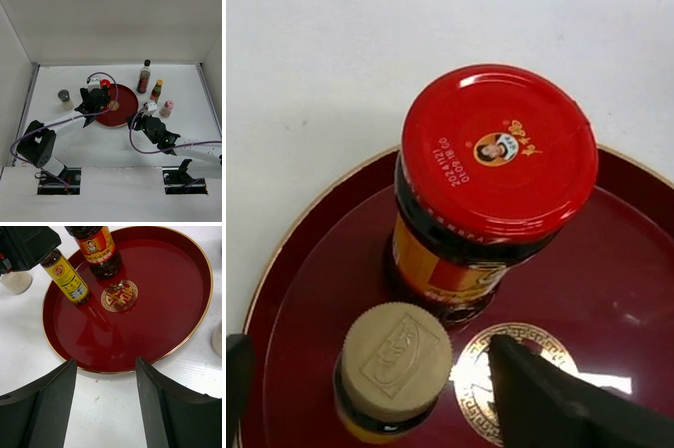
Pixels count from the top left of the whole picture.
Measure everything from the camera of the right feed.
lateral move to align with the red-lidded jar at pixel (495,150): 4.1 cm to the right
jaw tip to the red tray at pixel (647,362) distance: 20.9 cm
fingertips to the red-lidded jar at pixel (495,150) along approach axis: 5.6 cm
the slim yellow bottle at pixel (390,367) sideways correction: 0.7 cm to the right
